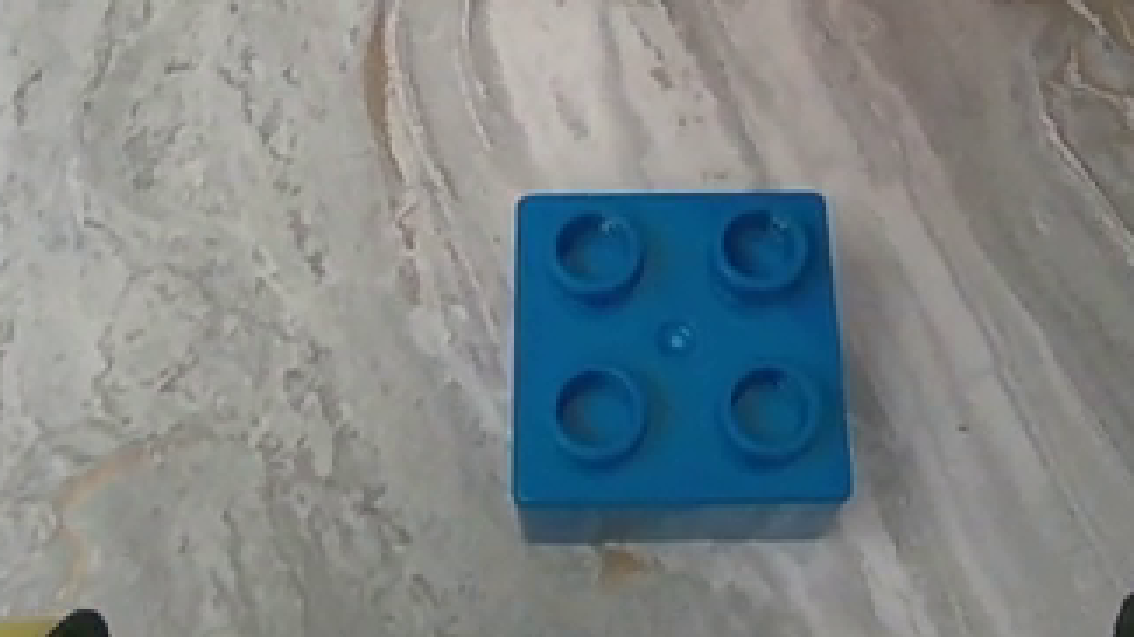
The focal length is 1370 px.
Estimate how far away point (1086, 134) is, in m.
0.164
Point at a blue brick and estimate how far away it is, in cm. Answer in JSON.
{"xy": [680, 407], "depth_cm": 12.9}
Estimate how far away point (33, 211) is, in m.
0.159
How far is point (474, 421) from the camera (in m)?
0.148
